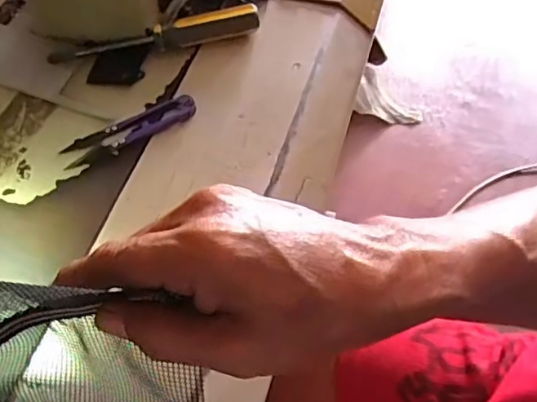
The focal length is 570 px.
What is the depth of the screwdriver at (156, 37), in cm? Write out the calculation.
Opposite edges: (48, 63), (259, 16)
True size across the line of sight ≈ 17.1 cm
Size in the image = sqrt((259 - 48)^2 + (63 - 16)^2) = 216 px
Depth = focal length * true size / size in the image = 570 * 17.1 / 216 = 45.1 cm
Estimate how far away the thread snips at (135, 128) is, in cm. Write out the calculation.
Opposite edges: (66, 166), (196, 107)
True size across the line of sight ≈ 10.2 cm
Size in the image = sqrt((196 - 66)^2 + (166 - 107)^2) = 143 px
Depth = focal length * true size / size in the image = 570 * 10.2 / 143 = 40.7 cm
